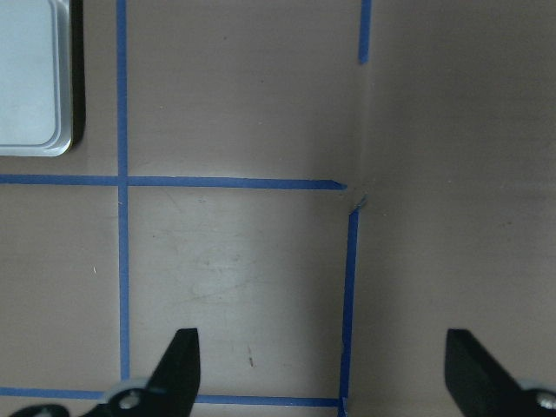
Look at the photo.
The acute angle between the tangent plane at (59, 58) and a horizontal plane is 23°.
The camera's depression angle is 82°.
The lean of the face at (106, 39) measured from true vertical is 90°.
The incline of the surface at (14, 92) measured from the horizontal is 3°.
